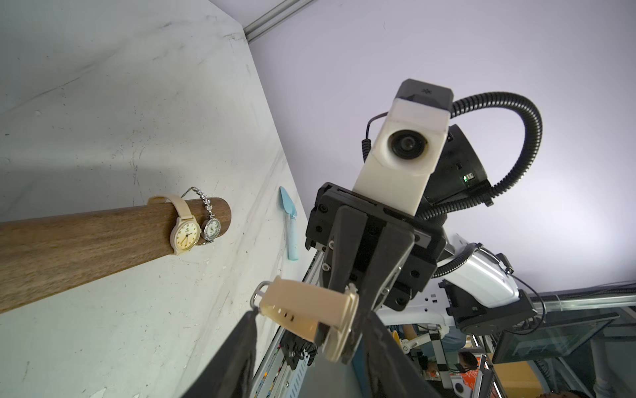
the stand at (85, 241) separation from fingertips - 7.2 in
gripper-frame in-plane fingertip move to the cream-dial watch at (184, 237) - 5.3 in to the left, 2.2 in down
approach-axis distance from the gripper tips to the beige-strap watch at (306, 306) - 0.4 in
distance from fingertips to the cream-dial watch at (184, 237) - 7.7 in
